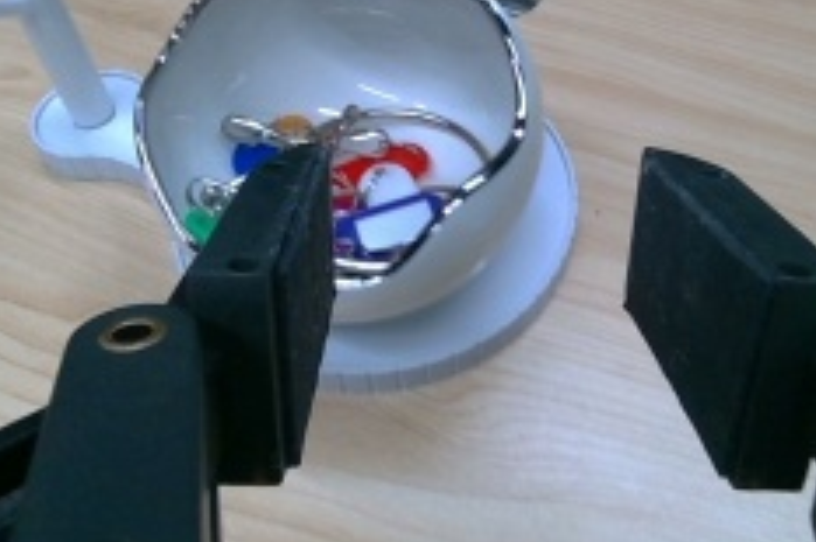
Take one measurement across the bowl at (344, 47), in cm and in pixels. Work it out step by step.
Physical span ~ 13.5 cm
Opposite edges: (161, 56), (525, 191)
Apparent span = sqrt((525 - 161)**2 + (191 - 56)**2) = 388 px
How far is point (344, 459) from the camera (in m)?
0.262
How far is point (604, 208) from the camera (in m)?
0.323
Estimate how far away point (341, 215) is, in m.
0.292
